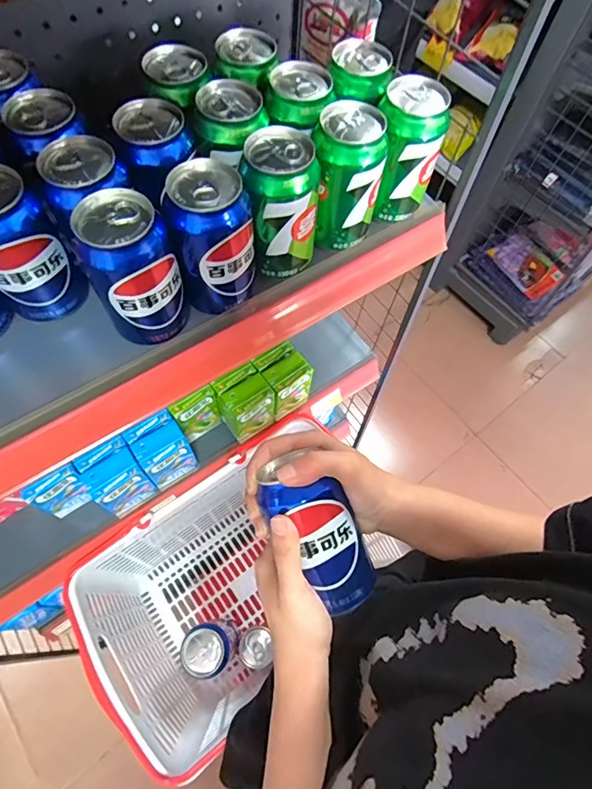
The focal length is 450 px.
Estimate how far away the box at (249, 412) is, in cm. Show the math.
Edges: (223, 421), (272, 391)
Physical size ≈ 8.5 cm
Size in the image = √((272 - 223)² + (421 - 391)²) = 57 px
Depth = focal length × physical size / size in the image = 450 × 8.5 / 57 = 67.1 cm
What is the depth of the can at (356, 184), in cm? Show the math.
Edges: (350, 100), (353, 246)
Physical size ≈ 13.0 cm
Size in the image = √((353 - 350)² + (246 - 100)²) = 146 px
Depth = focal length × physical size / size in the image = 450 × 13.0 / 146 = 40.1 cm
